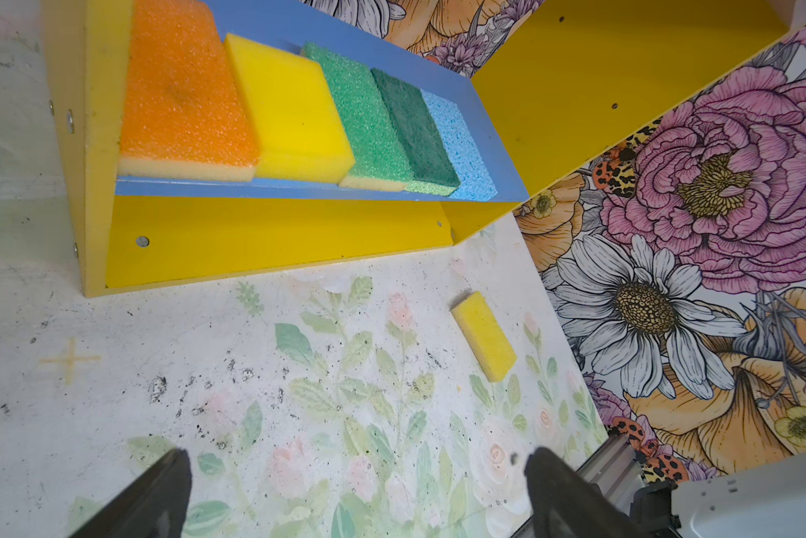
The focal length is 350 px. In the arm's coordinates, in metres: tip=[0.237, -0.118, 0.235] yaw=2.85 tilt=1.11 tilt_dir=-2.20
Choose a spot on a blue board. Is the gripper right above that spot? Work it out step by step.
Blue board: pixel (255, 12)
Where the gripper would land: (186, 488)
Offset right in the image ≈ -0.050 m, ignoring height (the point only appears right of the landing spot because of the viewpoint)
Offset up in the image ≈ 0.312 m
Image right, in the arm's axes = (cos(yaw), sin(yaw)) = (cos(2.85), sin(2.85)) = (-0.958, 0.287)
Image up, in the arm's axes = (-sin(yaw), cos(yaw)) = (-0.287, -0.958)
Move = offset right × image right + offset up × image up = -0.050 × (-0.958, 0.287) + 0.312 × (-0.287, -0.958) = (-0.042, -0.313) m
New position = tip + move = (0.237, -0.118) + (-0.042, -0.313) = (0.195, -0.431) m
Distance to move = √((-0.042)² + (-0.313)²) = 0.316 m
Lined up (within 0.02 m)? 0.316 ≥ 0.02, so no
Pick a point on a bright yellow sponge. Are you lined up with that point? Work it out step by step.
Bright yellow sponge: pixel (306, 151)
Where the gripper would land: (186, 488)
Offset right in the image ≈ -0.003 m
Offset up in the image ≈ 0.168 m
Image right, in the arm's axes = (cos(yaw), sin(yaw)) = (cos(2.85), sin(2.85)) = (-0.958, 0.287)
Image up, in the arm's axes = (-sin(yaw), cos(yaw)) = (-0.287, -0.958)
Move = offset right × image right + offset up × image up = -0.003 × (-0.958, 0.287) + 0.168 × (-0.287, -0.958) = (-0.045, -0.162) m
New position = tip + move = (0.237, -0.118) + (-0.045, -0.162) = (0.192, -0.280) m
Distance to move = √((-0.045)² + (-0.162)²) = 0.168 m
Lined up (within 0.02 m)? 0.168 ≥ 0.02, so no
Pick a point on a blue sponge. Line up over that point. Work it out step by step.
Blue sponge: pixel (477, 189)
Where the gripper would land: (186, 488)
Offset right in the image ≈ 0.196 m
Offset up in the image ≈ 0.252 m
Image right, in the arm's axes = (cos(yaw), sin(yaw)) = (cos(2.85), sin(2.85)) = (-0.958, 0.287)
Image up, in the arm's axes = (-sin(yaw), cos(yaw)) = (-0.287, -0.958)
Move = offset right × image right + offset up × image up = 0.196 × (-0.958, 0.287) + 0.252 × (-0.287, -0.958) = (-0.260, -0.185) m
New position = tip + move = (0.237, -0.118) + (-0.260, -0.185) = (-0.023, -0.303) m
Distance to move = √((-0.260)² + (-0.185)²) = 0.319 m
Lined up before moving (within 0.02 m)? 0.319 ≥ 0.02, so no
